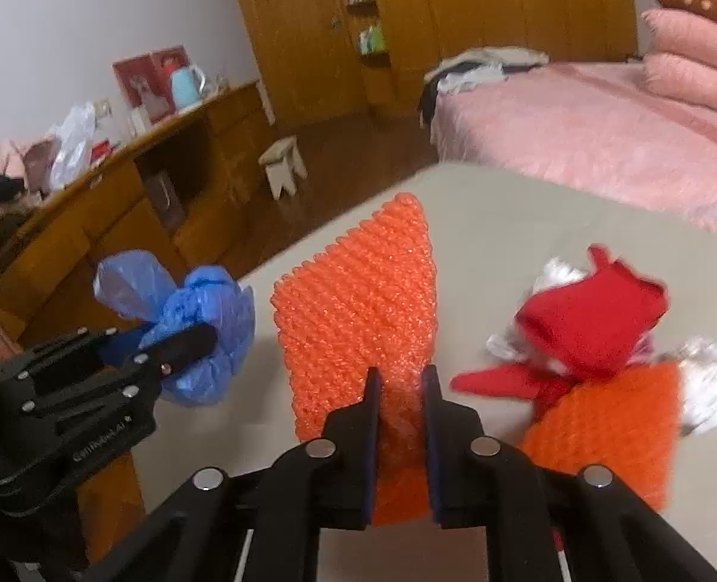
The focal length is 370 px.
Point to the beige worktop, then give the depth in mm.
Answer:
[520, 233], 358 mm

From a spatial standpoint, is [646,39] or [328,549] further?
[646,39]

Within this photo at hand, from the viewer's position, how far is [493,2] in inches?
83.28

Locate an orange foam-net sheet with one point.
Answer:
[364, 318]

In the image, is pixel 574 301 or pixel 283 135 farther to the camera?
pixel 283 135

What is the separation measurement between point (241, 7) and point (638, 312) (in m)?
4.001

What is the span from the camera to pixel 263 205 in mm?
2008

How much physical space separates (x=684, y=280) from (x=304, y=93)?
3701mm

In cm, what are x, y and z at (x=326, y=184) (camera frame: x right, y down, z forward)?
(-19.5, -61.6, 207.2)

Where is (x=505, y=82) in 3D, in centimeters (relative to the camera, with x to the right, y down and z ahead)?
(54.8, -81.0, 117.8)

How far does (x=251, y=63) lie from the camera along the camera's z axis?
3013 mm

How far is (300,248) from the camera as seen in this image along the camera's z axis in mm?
455

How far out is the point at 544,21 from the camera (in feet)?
7.023

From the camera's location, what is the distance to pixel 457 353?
0.267 m

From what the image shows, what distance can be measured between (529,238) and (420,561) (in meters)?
0.315

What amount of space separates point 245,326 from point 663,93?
4.626 feet

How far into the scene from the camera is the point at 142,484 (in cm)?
24.1

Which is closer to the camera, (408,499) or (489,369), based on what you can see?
(408,499)

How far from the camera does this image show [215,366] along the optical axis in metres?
0.180
